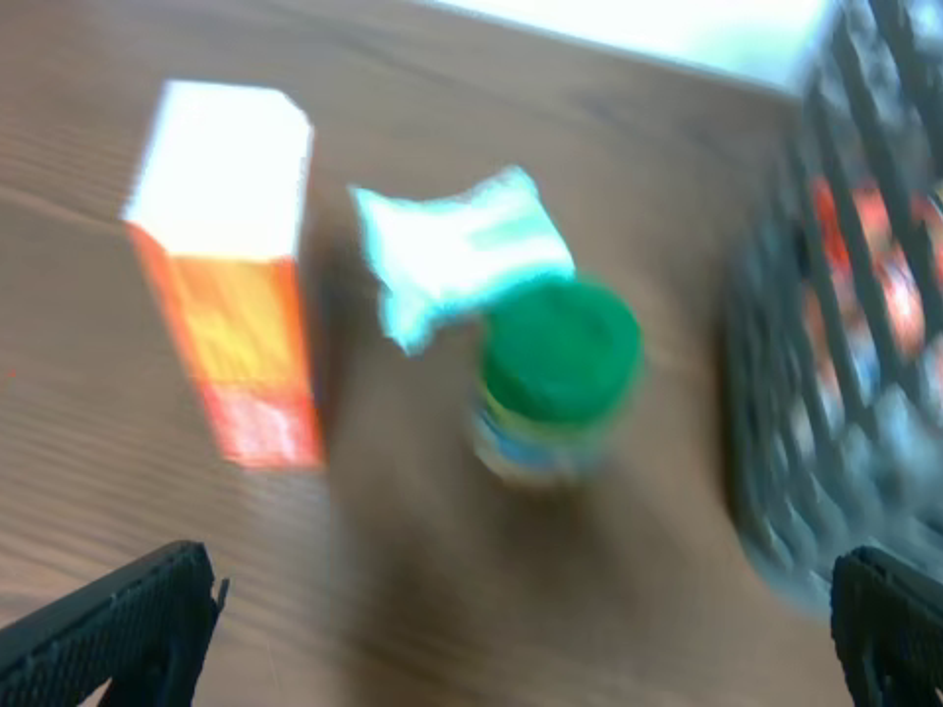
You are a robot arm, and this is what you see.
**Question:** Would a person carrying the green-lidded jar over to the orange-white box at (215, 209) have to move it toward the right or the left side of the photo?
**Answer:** left

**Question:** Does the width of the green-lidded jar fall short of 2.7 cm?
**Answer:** No

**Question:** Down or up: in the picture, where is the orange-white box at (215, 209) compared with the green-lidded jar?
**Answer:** up

